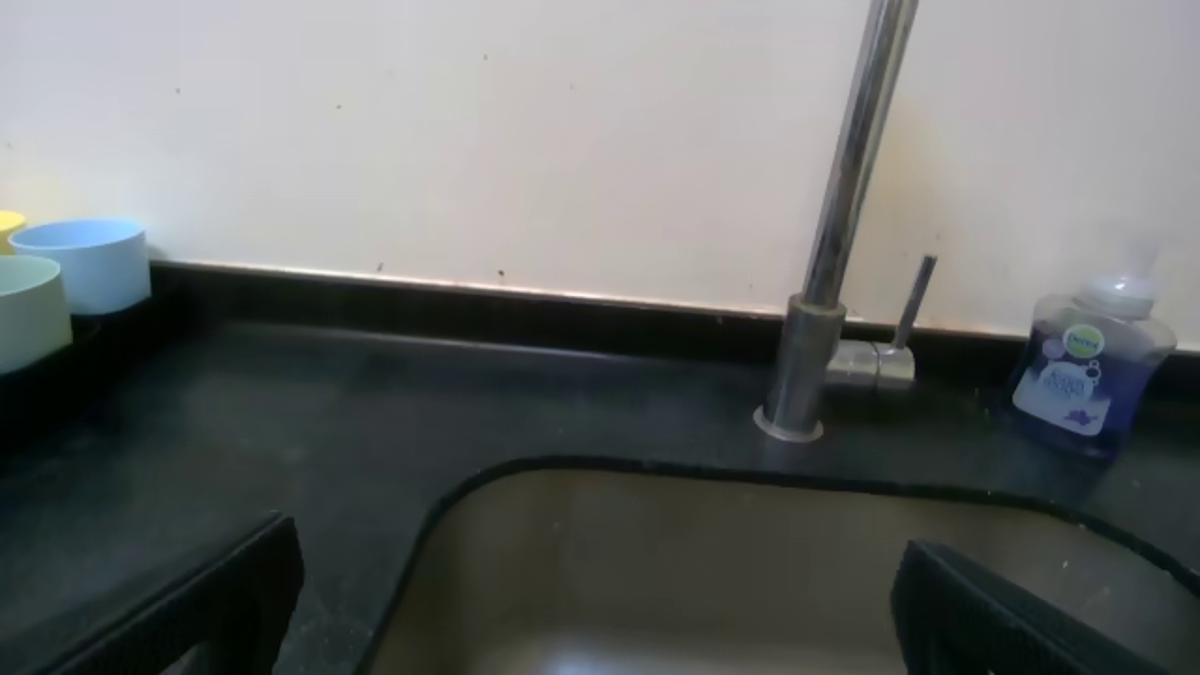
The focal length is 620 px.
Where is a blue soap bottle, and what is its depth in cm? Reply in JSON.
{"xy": [1097, 347], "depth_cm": 40.9}
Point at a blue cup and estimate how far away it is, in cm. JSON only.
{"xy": [94, 246], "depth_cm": 41.7}
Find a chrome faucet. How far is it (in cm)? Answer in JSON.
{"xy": [818, 359], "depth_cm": 39.4}
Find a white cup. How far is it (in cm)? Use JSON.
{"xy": [34, 315], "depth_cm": 35.8}
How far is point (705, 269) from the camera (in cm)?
48.3
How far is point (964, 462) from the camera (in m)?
0.405
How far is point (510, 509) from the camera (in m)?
0.337
